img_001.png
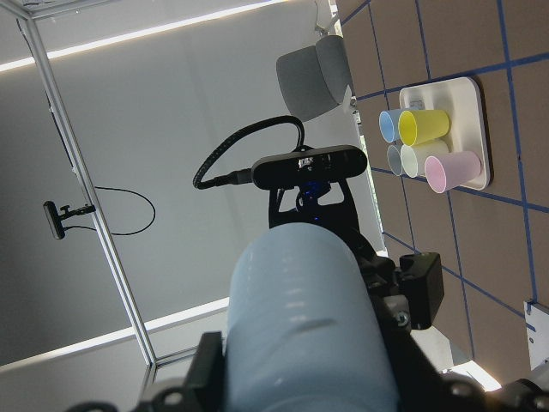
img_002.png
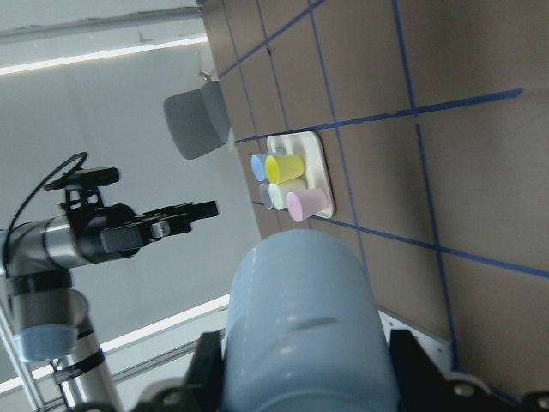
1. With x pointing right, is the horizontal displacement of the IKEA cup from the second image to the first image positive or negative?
positive
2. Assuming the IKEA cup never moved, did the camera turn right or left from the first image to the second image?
right
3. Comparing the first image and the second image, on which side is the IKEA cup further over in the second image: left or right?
left
